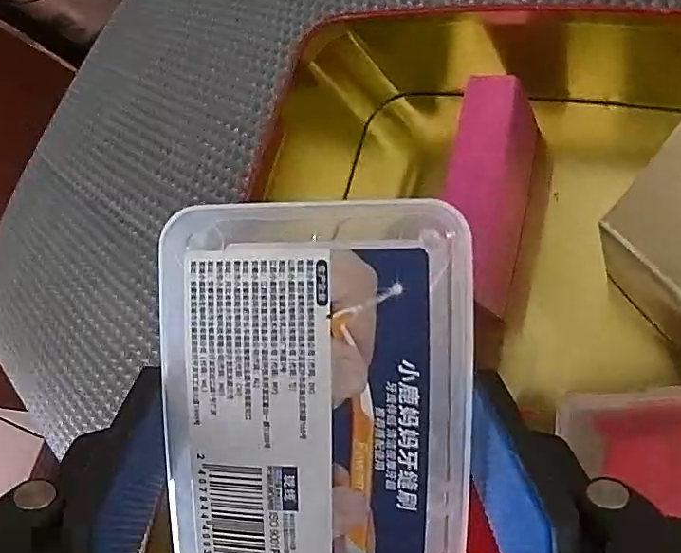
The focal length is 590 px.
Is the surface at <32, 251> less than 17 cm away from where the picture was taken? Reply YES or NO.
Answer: NO.
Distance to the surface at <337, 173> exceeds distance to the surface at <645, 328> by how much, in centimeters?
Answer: 3.7
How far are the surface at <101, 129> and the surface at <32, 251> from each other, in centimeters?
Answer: 8.1
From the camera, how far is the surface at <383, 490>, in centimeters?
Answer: 10.4
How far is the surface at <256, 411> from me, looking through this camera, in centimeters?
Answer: 10.5
